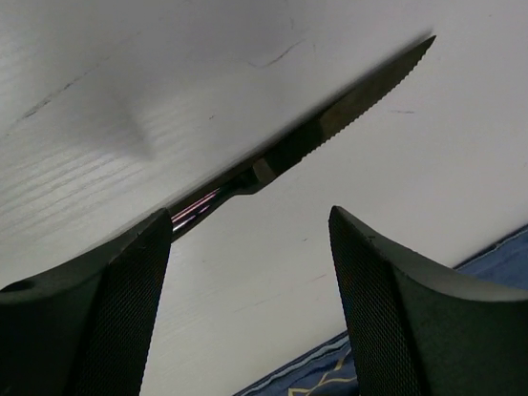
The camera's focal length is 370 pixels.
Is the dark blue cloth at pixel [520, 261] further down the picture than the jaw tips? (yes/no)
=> yes
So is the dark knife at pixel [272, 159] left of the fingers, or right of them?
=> right
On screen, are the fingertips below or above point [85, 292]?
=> above
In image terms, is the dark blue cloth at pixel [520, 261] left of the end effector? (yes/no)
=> no
